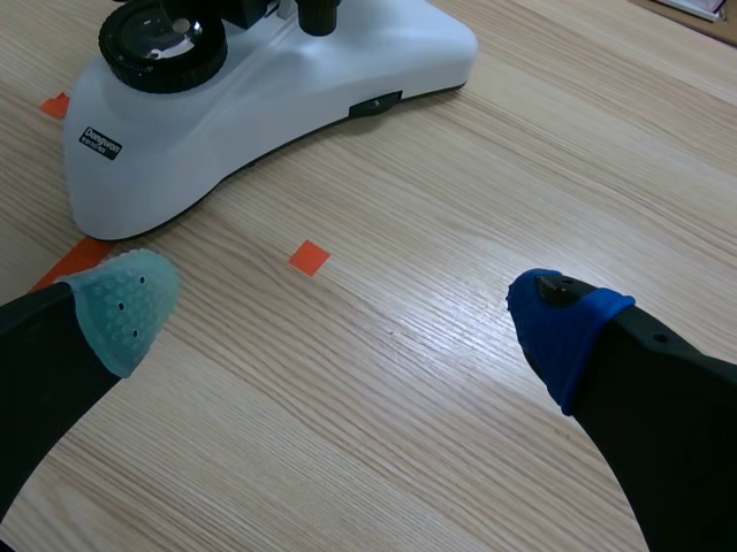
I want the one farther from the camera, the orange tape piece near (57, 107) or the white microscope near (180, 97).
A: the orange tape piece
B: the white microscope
A

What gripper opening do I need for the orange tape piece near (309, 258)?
1.9 centimeters

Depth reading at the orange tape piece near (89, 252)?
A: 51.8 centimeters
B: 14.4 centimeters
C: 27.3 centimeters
C

